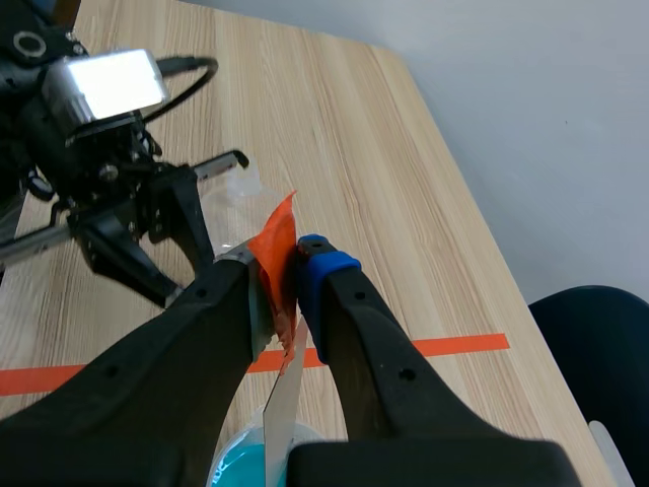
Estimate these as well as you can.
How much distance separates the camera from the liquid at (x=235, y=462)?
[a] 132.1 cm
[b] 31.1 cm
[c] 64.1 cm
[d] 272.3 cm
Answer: b
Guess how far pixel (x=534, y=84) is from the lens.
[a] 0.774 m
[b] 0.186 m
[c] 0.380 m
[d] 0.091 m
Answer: a
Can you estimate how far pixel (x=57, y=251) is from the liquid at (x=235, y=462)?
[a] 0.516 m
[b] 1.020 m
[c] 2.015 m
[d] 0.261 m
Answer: d
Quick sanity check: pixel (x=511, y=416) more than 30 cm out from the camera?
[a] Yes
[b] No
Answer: a
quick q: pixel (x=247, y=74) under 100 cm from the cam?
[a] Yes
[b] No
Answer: a
